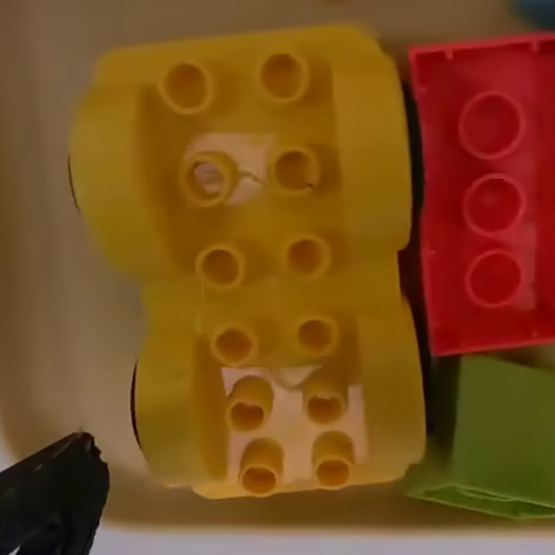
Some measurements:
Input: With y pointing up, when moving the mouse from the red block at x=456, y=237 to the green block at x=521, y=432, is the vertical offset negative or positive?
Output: negative
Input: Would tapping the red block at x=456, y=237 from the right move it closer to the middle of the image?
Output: yes
